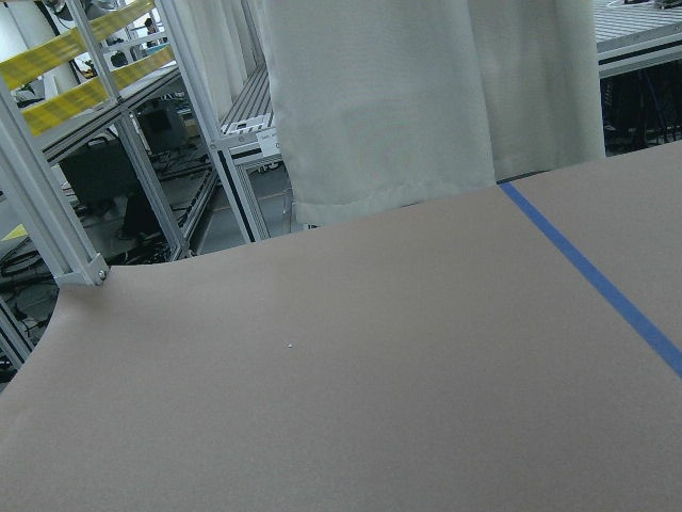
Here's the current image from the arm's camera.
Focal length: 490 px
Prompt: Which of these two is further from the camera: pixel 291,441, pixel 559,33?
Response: pixel 559,33

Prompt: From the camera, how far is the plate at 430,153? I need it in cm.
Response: I can't spot any plate.

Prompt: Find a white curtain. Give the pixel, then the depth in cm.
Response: 426,96, 94.0 cm

